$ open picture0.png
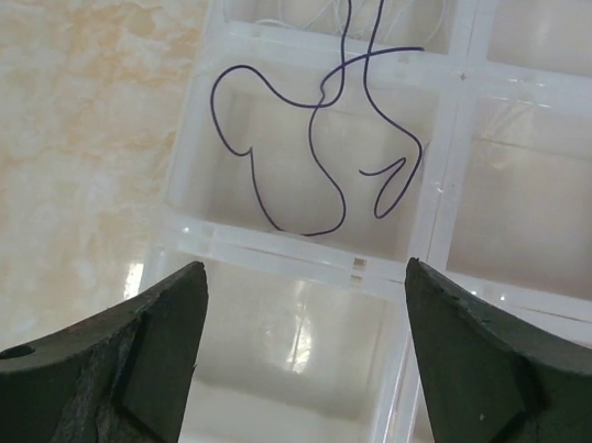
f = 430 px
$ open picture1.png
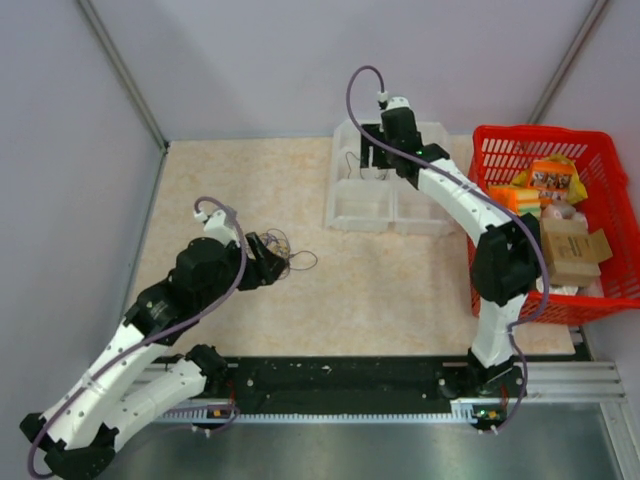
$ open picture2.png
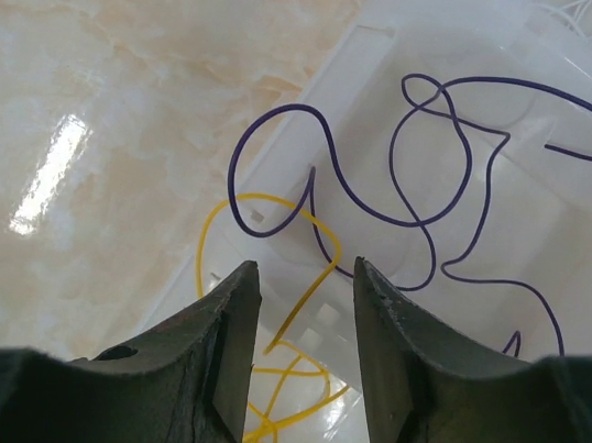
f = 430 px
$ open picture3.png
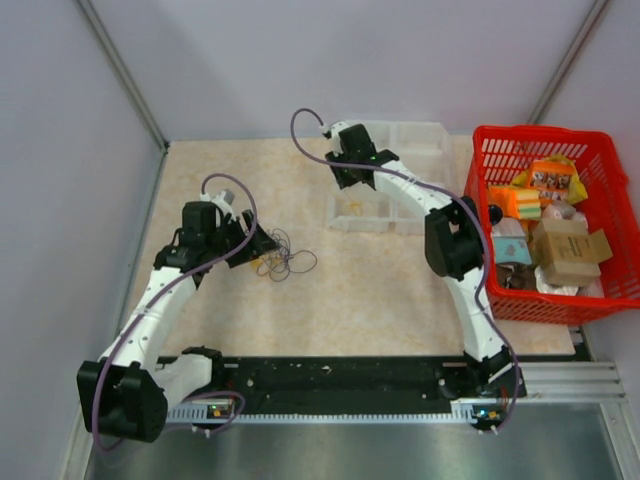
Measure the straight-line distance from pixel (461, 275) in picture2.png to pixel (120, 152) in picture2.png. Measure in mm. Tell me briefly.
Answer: About 186 mm.
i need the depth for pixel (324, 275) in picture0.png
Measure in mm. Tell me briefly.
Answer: The depth is 243 mm.
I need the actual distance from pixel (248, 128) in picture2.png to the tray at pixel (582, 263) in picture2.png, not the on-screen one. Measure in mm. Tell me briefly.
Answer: Approximately 190 mm.
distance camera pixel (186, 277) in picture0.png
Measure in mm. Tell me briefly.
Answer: I'd estimate 124 mm.
